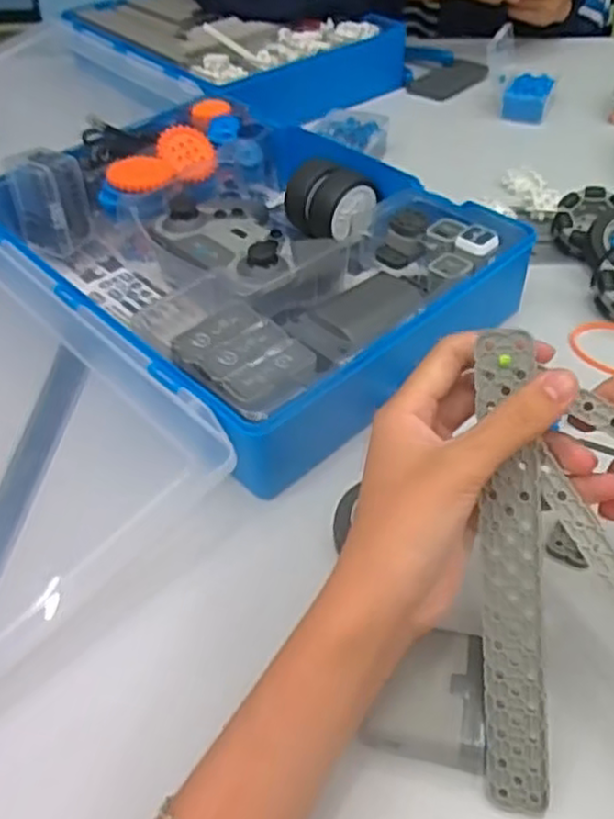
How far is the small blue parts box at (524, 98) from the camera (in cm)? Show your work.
Edges: (501, 97), (551, 97)
Real span ≈ 5.5 cm
Apparent span = 551 - 501 = 50 px
Focal length ≈ 720 px
Depth = focal length · real span / apparent span = 720 · 5.5 / 50 = 79.2 cm
